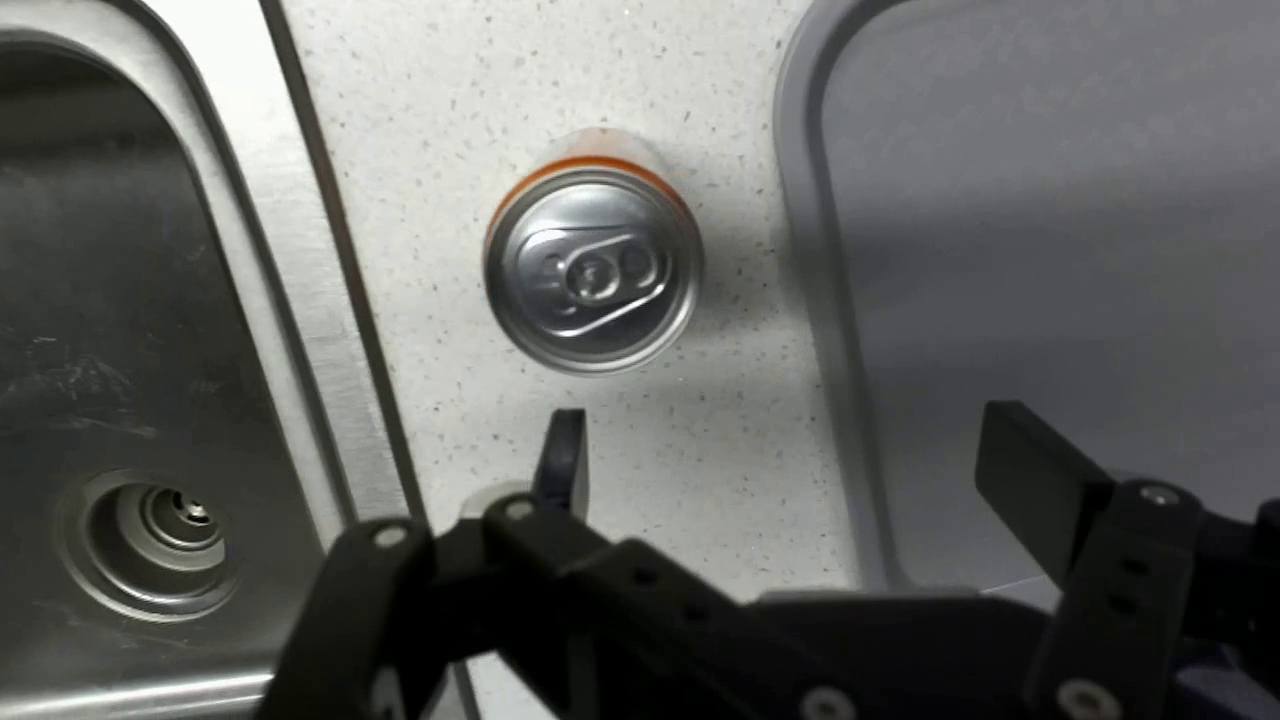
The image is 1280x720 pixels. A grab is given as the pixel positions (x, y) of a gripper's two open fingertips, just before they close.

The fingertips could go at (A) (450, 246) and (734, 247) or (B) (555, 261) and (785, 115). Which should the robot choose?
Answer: A

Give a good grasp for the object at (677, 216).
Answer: [[456, 228], [726, 265]]

